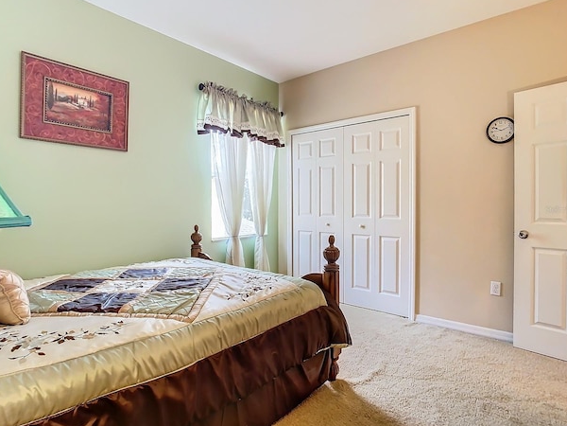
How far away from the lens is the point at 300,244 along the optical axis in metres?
4.06

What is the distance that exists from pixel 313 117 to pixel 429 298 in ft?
7.64

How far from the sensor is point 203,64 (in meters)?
3.25

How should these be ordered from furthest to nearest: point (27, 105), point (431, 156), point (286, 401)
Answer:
point (431, 156) → point (27, 105) → point (286, 401)

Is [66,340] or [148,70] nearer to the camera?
[66,340]

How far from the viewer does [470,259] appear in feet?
9.47

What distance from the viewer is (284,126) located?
163 inches

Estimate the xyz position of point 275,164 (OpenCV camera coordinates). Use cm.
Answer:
(-11, -63, 421)

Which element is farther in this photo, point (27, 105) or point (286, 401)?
point (27, 105)

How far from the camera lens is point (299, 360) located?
5.66 feet

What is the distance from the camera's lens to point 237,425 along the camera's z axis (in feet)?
4.79

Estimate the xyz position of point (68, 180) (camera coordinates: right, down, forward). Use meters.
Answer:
(-1.56, -0.24, 2.35)

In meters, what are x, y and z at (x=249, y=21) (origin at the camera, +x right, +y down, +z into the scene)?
(-0.28, -1.61, 2.72)

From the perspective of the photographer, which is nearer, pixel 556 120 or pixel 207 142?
pixel 556 120

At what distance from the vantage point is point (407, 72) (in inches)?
125

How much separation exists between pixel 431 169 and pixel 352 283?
1.45m

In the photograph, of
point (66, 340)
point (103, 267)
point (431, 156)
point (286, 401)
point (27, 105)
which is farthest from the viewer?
point (431, 156)

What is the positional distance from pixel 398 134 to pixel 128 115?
8.17ft

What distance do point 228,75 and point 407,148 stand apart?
6.64 ft

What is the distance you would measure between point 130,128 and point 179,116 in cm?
49

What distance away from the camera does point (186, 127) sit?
3110mm

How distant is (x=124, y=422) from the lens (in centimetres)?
105

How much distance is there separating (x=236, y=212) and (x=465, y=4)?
270cm
